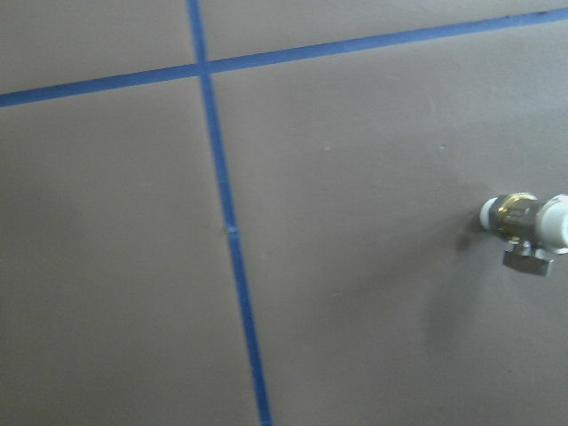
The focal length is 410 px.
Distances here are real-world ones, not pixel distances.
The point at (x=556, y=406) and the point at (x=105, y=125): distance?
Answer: around 467 millimetres
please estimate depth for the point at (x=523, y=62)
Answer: around 360 millimetres
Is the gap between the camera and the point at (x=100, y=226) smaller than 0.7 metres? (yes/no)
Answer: yes
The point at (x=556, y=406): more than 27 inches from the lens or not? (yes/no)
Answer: no
